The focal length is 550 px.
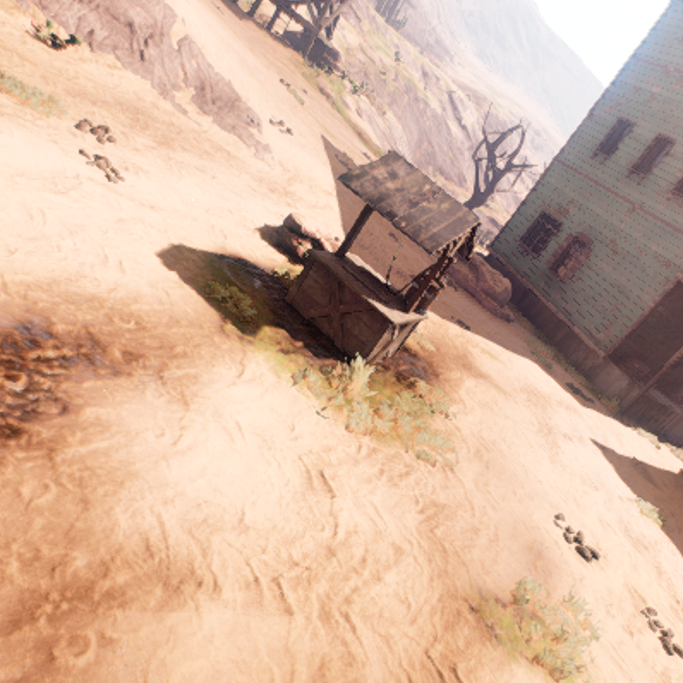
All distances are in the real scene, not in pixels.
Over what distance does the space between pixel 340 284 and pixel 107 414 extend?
3.88 metres

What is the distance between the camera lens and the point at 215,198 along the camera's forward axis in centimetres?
990

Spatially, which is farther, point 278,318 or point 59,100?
point 59,100

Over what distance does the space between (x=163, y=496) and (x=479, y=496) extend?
3.64 meters

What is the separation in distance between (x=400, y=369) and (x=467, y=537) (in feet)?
11.3

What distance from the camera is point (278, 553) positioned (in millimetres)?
3742

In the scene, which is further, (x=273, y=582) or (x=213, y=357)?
(x=213, y=357)

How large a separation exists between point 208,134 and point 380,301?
310 inches

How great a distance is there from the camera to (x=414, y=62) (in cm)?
4587

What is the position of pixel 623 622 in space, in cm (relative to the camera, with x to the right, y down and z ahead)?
(307, 305, 535)

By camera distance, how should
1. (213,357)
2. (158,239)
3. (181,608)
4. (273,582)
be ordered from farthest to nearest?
(158,239), (213,357), (273,582), (181,608)

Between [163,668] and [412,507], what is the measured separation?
288cm

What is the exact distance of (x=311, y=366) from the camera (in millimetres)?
6598

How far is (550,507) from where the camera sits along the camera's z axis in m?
6.80

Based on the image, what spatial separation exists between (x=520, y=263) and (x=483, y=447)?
15.2 meters

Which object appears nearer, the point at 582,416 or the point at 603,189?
the point at 582,416

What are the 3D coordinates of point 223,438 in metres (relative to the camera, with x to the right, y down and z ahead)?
(-0.95, 0.82, 4.58)

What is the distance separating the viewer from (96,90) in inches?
442

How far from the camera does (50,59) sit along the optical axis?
11.1 metres

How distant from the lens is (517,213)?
22065mm

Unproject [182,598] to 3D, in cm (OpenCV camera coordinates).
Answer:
(-90, 149, 311)

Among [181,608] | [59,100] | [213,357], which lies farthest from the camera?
[59,100]

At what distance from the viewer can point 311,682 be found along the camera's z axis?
118 inches
